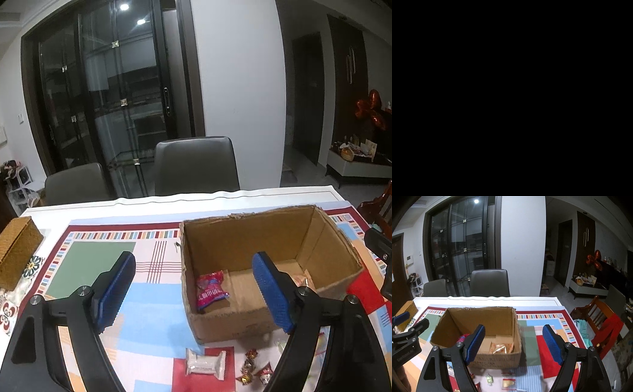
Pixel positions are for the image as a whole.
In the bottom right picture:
### Distance of the golden packet seen at (500, 347) relative to the open cardboard box seen at (497, 315), in centimeters? Roughly is fine. Digits only.
10

### is point (506, 251) nearer to camera compared to the golden packet seen at (500, 347)
No.

### i need the depth for the open cardboard box seen at (497, 315)
Report lengths in centimeters. Roughly is fine. Digits only.
28

### How far from the camera would you say point (476, 369) is, in centimeters? Roughly is fine. Digits only.
22

